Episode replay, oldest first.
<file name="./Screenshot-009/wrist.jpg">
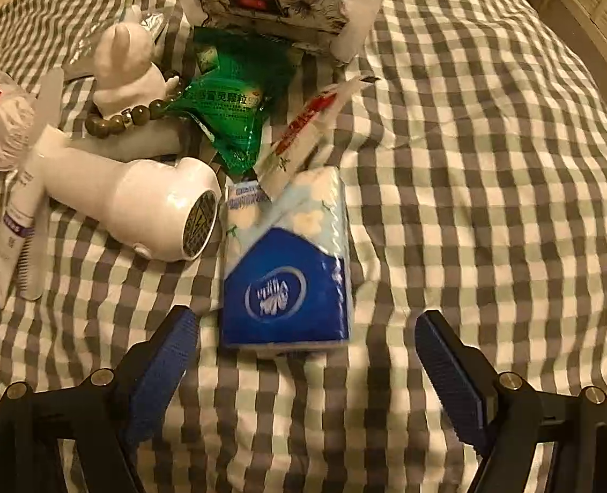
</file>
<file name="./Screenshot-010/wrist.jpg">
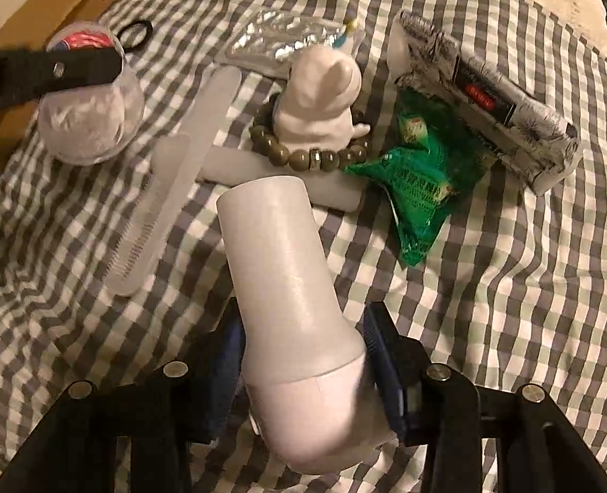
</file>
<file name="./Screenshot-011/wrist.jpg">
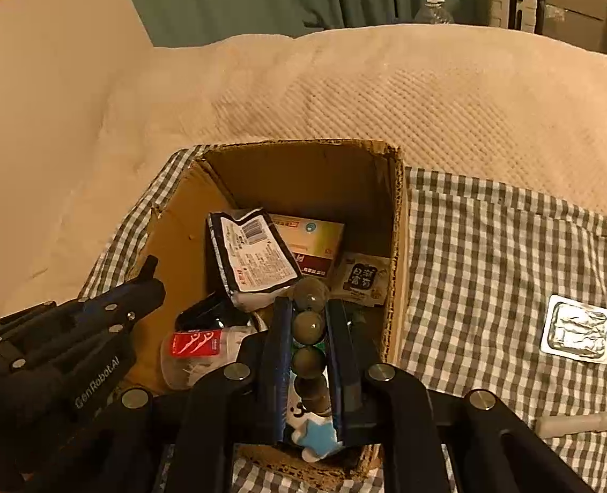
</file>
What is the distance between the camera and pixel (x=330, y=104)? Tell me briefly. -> Around 49.0 centimetres.
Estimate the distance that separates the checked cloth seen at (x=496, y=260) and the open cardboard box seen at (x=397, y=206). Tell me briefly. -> My estimate is 18.7 centimetres.
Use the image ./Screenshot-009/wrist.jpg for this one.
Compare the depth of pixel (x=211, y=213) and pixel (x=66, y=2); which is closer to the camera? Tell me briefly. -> The nearer one is pixel (x=211, y=213).
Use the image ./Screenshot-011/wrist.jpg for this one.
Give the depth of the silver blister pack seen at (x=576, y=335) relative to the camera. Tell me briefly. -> The camera is 26.8 centimetres from the silver blister pack seen at (x=576, y=335).
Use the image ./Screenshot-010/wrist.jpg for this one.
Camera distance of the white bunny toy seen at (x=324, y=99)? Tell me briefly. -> About 15.4 centimetres from the camera.
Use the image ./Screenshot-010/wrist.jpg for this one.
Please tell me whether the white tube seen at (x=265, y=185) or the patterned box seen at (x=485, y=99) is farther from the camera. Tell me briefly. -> It's the patterned box.
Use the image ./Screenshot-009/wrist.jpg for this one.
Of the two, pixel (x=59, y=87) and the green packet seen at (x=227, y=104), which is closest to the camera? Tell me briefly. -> Looks like the green packet seen at (x=227, y=104).
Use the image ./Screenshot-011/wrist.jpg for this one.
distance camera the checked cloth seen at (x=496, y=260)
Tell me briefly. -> 34.0 centimetres, roughly.
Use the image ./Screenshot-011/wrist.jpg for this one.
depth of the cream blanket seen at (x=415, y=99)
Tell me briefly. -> Estimated at 43.8 centimetres.
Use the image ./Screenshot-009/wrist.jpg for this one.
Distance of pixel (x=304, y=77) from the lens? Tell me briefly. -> It's 16.0 centimetres away.
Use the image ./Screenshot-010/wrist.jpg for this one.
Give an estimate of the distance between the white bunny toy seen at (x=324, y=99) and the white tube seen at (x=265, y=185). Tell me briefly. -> Straight line: 7.2 centimetres.
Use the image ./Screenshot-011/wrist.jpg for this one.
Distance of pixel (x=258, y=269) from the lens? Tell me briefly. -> 35.2 centimetres or so.
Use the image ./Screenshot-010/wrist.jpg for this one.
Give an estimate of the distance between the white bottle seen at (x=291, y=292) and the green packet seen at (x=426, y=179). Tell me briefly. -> Approximately 10.1 centimetres.
